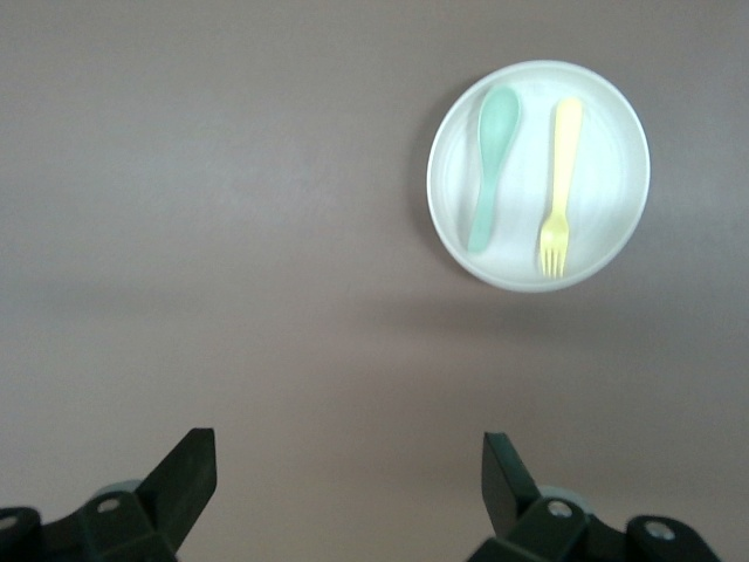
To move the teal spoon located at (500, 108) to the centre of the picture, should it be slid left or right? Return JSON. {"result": "left"}
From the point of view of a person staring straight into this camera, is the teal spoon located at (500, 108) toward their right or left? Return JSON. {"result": "left"}
